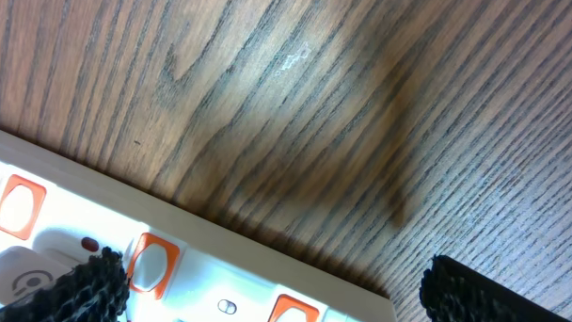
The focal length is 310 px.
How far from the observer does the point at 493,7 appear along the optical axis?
87 millimetres

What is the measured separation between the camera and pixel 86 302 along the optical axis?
0.246 ft

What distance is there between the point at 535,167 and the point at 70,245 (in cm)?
16.3

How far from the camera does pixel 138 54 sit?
0.358 ft

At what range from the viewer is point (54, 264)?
9.7 centimetres

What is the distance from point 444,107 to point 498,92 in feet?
0.052

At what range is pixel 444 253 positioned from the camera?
115 millimetres

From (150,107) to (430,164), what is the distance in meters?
0.104

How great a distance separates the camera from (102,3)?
105 mm

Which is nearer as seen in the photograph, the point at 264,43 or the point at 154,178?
the point at 264,43

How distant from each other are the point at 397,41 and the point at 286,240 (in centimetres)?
8.3

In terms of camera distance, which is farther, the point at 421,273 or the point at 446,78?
the point at 421,273

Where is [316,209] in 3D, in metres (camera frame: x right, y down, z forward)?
(0.012, 0.018, 0.117)

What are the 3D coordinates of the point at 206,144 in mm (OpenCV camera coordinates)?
(-30, -6, 116)

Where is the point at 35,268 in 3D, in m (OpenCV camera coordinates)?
(-0.078, 0.033, 0.093)

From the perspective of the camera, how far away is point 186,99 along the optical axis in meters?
0.112

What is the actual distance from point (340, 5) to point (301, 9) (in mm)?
12

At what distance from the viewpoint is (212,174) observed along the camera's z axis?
120 mm

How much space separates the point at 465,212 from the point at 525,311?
0.163 feet

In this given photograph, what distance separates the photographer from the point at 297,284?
0.111 metres
